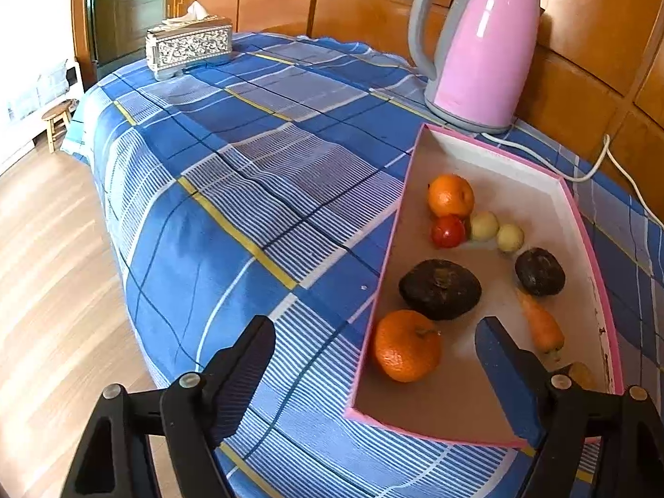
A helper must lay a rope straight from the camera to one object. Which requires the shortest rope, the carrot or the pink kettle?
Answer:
the carrot
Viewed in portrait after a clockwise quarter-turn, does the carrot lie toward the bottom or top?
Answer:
bottom
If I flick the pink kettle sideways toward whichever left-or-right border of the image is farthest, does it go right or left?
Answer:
left
